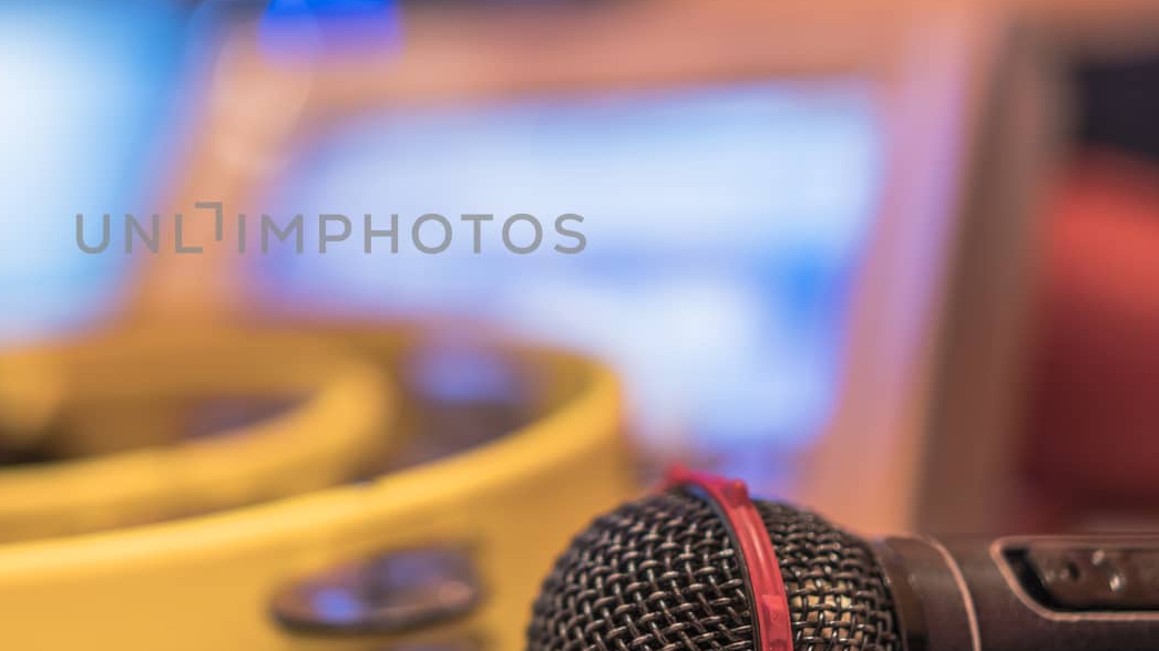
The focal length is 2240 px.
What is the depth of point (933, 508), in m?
0.572
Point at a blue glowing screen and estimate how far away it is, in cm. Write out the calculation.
Location: (654, 248)
Edge pixels: (265, 199), (855, 269)
Apparent span = √((855 - 265)² + (269 - 199)²) = 594 px
Actual span ≈ 17.2 cm
Distance from the camera = focal length · actual span / apparent span = 2240 · 17.2 / 594 = 64.9 cm
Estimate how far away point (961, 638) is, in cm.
44.1
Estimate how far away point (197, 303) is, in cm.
70.6
